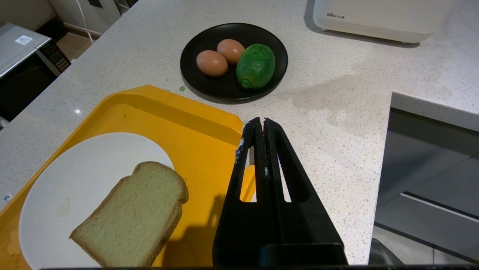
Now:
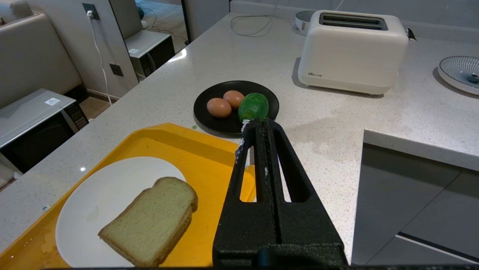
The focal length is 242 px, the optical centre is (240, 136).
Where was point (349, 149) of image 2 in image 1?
[372, 119]
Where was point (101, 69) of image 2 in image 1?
[75, 0]
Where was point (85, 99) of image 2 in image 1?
[63, 35]
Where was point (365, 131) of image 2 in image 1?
[393, 94]
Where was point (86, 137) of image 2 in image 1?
[49, 102]
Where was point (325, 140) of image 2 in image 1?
[344, 106]
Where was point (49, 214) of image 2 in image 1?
[12, 206]
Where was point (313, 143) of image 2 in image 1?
[329, 110]
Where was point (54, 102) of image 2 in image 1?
[26, 41]
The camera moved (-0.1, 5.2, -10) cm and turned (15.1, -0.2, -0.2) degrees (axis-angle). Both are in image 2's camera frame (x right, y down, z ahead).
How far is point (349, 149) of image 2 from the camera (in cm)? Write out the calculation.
Same point in image 1: (372, 119)
Lens distortion: small
Without the rotation = (372, 119) rotated by (-15.1, 0.2, 0.2) degrees = (375, 184)
Shift in y = 184 - 149 = 35 px
Pixels from centre = 184 - 136 = 48 px
Depth = (focal length × move down - pixels from centre × move ahead) / shift = (242 × 5.2 - 48 × (-10)) / 35 = (1258.4 - (-480)) / 35 = 1738.4 / 35 = 49.7 cm
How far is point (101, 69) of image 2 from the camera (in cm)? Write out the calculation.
Same point in image 1: (75, 0)
Lens distortion: small
Without the rotation = (75, 0) rotated by (-15.1, 0.2, 0.2) degrees = (93, 74)
Shift in x = 93 - 101 = -8 px, too small to triangulate
Depth by eye ≈ 181.7 cm
